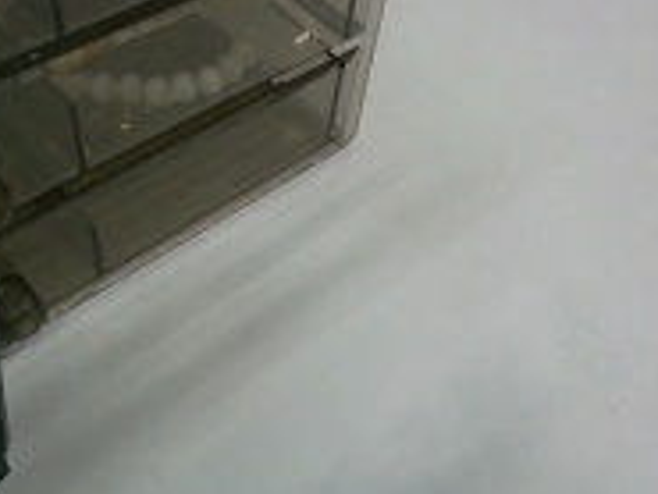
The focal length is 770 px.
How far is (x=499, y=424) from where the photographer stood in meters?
0.176

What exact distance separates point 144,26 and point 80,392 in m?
0.079

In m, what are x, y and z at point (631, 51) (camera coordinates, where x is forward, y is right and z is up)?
(0.266, 0.102, 0.066)

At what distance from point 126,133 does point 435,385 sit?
8.9 centimetres

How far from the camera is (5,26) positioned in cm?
11.8

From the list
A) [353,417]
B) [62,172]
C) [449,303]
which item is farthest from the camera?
[449,303]

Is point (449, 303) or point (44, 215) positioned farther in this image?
point (449, 303)

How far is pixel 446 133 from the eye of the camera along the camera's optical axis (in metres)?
0.230

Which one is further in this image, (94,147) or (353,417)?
(353,417)

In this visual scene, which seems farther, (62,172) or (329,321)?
(329,321)

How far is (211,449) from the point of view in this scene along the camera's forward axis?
163mm

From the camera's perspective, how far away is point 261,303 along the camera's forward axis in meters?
0.186

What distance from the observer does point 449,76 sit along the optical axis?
0.804ft

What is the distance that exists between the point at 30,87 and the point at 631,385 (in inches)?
5.87

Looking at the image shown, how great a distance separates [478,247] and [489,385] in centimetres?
4.1

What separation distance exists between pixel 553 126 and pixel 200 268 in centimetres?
11.8

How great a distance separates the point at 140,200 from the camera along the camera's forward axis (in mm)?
171

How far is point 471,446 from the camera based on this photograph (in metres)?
0.172

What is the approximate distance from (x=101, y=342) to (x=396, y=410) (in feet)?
0.226

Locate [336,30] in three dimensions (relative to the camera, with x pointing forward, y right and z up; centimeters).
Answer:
(18.2, 0.2, 5.0)

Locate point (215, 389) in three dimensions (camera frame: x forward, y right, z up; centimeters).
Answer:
(17.1, -2.6, -3.2)

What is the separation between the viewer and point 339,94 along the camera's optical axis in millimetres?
203

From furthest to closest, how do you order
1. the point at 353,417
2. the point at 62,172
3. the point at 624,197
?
1. the point at 624,197
2. the point at 353,417
3. the point at 62,172
